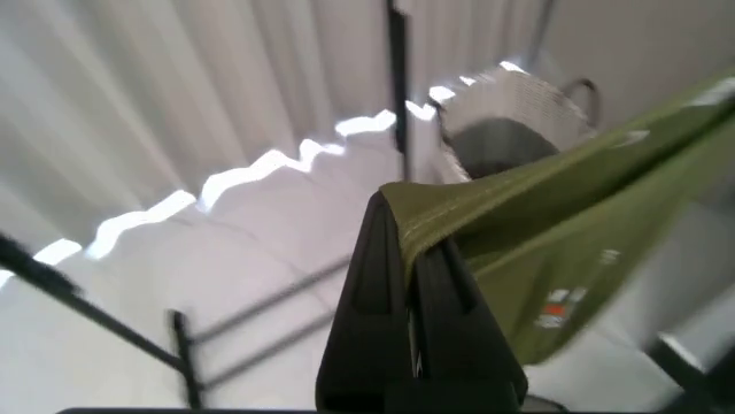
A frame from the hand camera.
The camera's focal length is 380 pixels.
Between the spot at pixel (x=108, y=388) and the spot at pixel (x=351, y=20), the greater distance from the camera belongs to the spot at pixel (x=351, y=20).
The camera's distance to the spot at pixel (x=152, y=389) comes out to 39.2 inches.
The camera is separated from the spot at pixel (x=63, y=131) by 41.4 inches.
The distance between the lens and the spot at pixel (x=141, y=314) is 44.8 inches.
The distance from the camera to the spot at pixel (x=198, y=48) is 42.2 inches.
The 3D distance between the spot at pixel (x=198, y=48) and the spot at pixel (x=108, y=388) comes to 38.8 inches.
